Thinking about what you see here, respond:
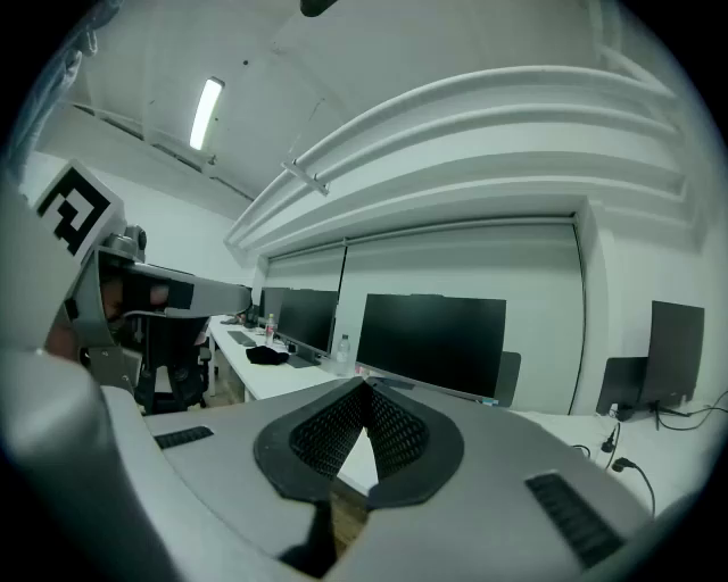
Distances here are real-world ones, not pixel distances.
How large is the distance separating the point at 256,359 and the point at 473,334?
95.9 cm

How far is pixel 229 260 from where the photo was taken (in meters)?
2.627

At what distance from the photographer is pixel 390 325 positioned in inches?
25.82

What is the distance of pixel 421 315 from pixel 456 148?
101.9cm

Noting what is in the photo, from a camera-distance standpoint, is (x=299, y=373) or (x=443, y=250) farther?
(x=443, y=250)

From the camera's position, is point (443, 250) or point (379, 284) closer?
point (443, 250)

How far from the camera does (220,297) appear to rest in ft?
0.373

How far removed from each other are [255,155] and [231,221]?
4.319 feet

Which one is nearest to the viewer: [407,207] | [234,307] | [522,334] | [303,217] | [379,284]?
[234,307]

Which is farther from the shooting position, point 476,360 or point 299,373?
point 299,373

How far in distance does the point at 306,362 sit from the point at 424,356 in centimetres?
69.5

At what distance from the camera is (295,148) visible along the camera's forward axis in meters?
1.851

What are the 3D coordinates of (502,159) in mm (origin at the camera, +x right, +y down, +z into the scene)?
(747, -729, 652)

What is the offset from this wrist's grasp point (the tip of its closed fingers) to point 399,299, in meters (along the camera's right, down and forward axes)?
(0.139, -0.025, 0.553)

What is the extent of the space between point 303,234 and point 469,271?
157.9 centimetres

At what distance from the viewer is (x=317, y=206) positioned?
1472mm

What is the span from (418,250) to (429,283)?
25.6 cm

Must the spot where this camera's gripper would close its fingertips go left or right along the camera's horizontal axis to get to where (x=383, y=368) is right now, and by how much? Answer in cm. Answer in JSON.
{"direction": "right", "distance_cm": 7.6}

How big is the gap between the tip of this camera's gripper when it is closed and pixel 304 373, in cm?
82.7

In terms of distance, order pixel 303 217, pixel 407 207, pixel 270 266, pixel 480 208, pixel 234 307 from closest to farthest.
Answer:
pixel 234 307 < pixel 480 208 < pixel 407 207 < pixel 303 217 < pixel 270 266

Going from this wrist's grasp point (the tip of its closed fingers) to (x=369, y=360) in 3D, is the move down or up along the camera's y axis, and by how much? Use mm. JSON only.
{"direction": "down", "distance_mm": 227}

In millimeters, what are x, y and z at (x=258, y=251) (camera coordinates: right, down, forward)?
(-1748, -666, 2512)

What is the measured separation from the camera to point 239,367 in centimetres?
66.2

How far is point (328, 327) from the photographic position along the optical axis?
31.90 inches

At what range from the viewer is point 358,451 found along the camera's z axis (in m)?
0.329

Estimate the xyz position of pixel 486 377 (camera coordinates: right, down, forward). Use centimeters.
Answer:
(36.1, 25.7, 42.3)

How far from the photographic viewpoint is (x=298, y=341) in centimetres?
92.9
